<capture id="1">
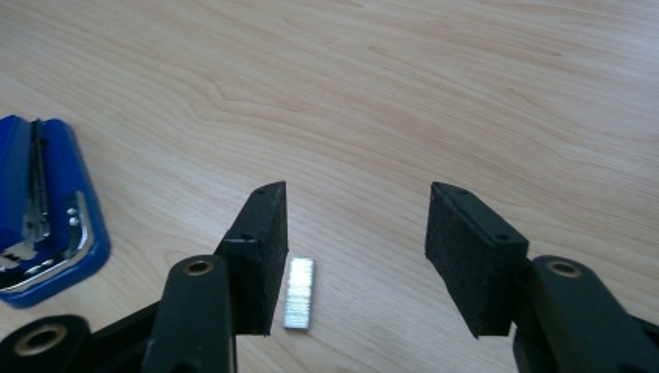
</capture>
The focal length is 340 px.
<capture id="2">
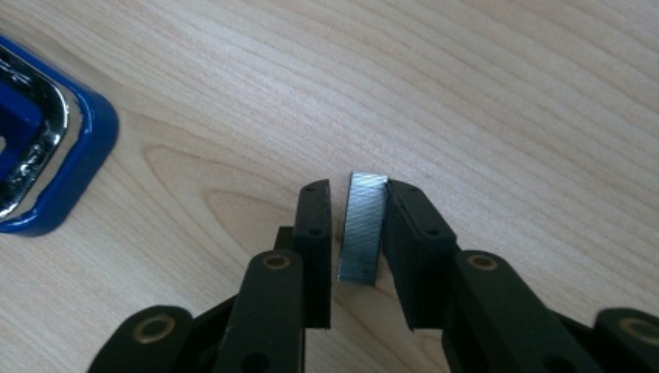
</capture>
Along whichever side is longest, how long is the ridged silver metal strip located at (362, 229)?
3.5 cm

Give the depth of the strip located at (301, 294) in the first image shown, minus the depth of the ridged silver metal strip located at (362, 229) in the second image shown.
7.5 cm

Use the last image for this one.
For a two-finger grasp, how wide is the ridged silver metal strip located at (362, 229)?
1.0 cm

